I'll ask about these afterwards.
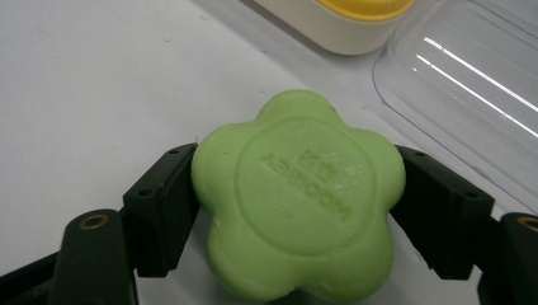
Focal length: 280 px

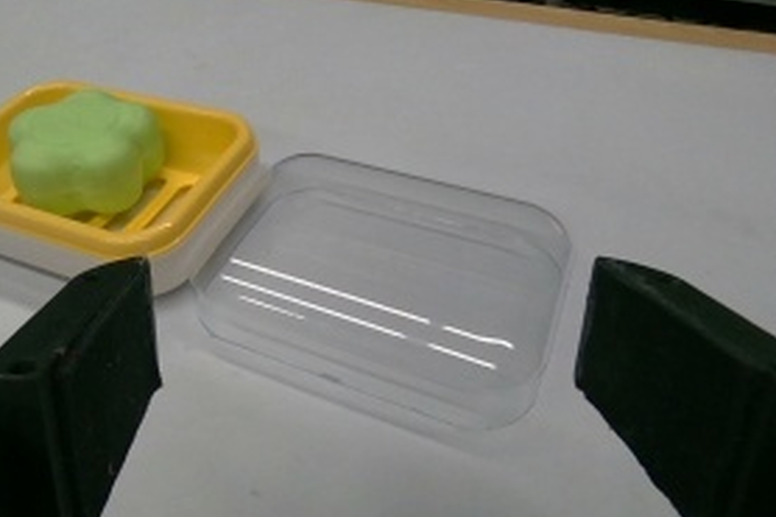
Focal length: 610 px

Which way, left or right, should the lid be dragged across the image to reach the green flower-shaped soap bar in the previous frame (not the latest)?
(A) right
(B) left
B
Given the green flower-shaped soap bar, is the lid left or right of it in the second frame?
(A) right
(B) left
A
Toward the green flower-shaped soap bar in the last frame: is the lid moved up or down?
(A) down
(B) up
B
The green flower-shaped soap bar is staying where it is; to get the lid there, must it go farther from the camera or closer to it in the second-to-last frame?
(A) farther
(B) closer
B
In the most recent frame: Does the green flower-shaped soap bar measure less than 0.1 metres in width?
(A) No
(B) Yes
B
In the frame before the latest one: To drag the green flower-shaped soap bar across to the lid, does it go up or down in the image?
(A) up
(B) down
A
